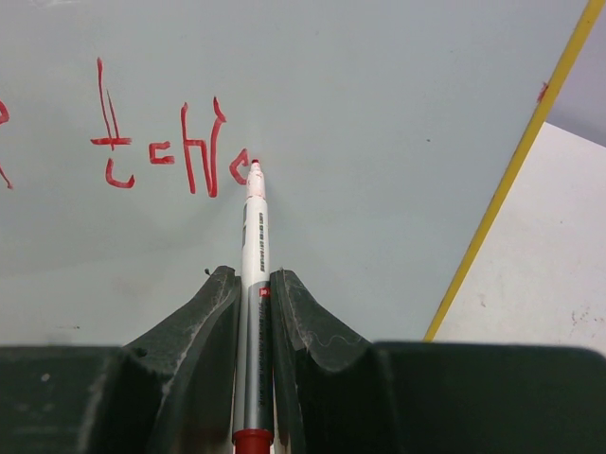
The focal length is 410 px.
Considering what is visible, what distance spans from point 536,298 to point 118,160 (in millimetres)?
363

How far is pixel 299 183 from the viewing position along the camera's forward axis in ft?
0.67

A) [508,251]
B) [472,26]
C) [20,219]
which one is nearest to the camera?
[472,26]

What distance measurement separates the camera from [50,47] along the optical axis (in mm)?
154

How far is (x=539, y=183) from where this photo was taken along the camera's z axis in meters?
0.46

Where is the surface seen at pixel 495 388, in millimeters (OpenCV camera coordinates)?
(14, 12, 32)

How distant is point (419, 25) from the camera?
0.17 meters

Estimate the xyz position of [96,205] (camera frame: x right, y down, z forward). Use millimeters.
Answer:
(-105, -11, 199)

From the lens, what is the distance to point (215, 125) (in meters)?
0.18

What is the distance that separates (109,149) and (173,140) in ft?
0.10

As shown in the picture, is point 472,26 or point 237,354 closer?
point 237,354

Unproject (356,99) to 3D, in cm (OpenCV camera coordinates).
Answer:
(2.3, -5.6, 18.2)

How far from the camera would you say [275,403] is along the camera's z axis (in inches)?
3.98

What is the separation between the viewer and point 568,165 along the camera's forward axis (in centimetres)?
48.2

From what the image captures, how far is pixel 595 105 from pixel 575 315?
24.8cm

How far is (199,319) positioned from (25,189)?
156mm

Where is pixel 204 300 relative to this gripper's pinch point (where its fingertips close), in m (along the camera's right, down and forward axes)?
(-0.008, 0.001, -0.045)

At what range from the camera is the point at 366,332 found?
0.28 metres

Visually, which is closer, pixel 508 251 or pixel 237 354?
pixel 237 354

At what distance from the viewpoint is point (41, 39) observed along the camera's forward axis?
15.2 centimetres

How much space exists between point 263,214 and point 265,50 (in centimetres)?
6.6

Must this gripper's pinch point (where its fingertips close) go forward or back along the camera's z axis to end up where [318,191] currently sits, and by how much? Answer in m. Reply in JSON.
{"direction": "forward", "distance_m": 0.061}

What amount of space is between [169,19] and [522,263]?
0.37 metres

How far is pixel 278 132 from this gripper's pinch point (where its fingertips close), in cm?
7.3

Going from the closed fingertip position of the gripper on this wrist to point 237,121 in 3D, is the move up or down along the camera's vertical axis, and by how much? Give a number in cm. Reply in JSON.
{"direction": "up", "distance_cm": 6.5}

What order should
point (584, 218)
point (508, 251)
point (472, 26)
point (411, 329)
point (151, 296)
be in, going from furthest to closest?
point (584, 218)
point (508, 251)
point (411, 329)
point (151, 296)
point (472, 26)

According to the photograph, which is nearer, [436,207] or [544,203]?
[436,207]
